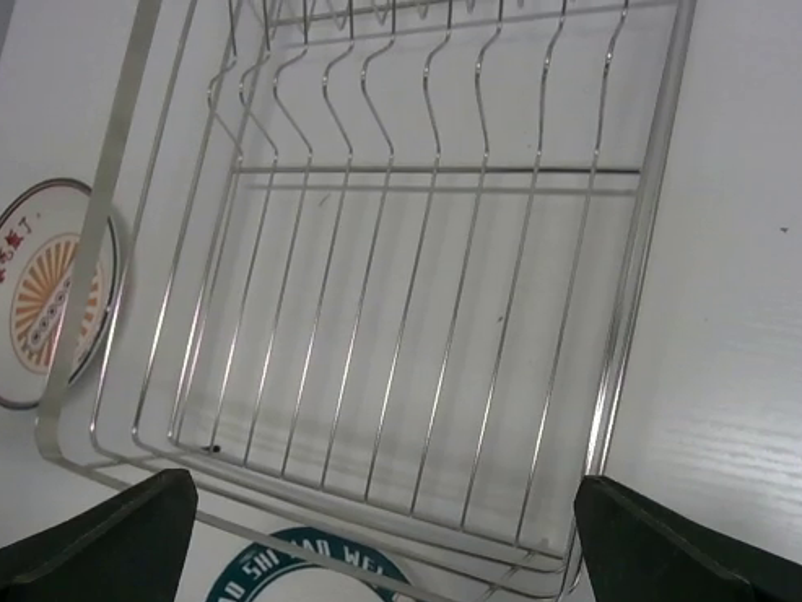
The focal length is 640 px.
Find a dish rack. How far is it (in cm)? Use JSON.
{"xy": [392, 210], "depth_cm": 40.1}
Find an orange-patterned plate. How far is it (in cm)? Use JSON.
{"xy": [20, 275], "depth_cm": 58.1}
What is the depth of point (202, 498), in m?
0.441
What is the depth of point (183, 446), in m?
0.448
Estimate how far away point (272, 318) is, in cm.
43.4
